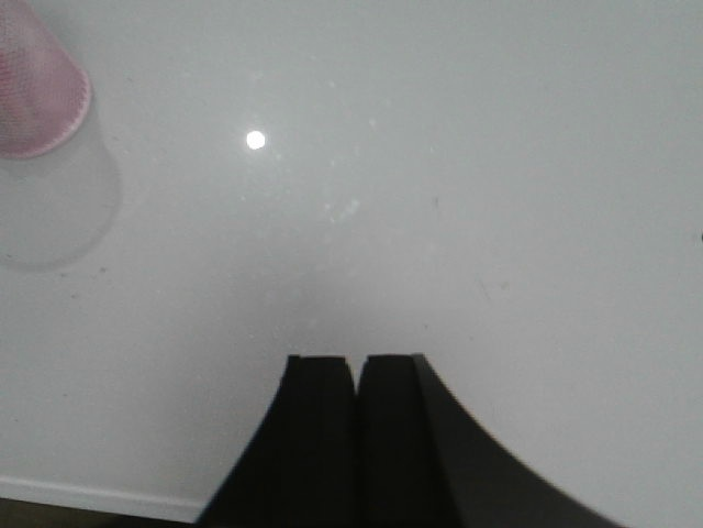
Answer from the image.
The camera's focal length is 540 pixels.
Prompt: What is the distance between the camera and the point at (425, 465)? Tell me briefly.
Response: The point at (425, 465) sits 8.3 centimetres from the camera.

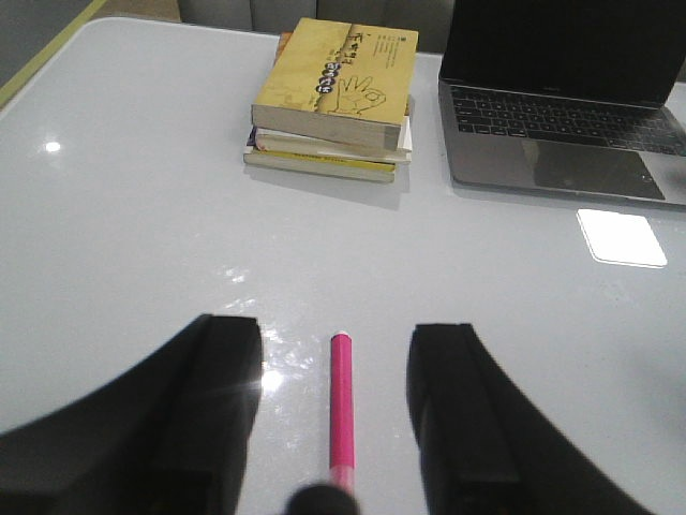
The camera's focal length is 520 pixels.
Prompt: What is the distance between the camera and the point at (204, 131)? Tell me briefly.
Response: The point at (204, 131) sits 56.9 centimetres from the camera.

